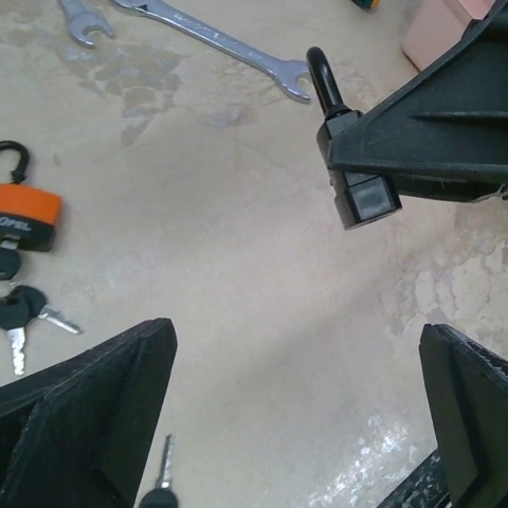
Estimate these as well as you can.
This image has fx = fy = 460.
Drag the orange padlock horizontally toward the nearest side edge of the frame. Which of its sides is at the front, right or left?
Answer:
left
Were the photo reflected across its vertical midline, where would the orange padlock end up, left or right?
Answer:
right
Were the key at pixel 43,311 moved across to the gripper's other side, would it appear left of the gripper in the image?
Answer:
no
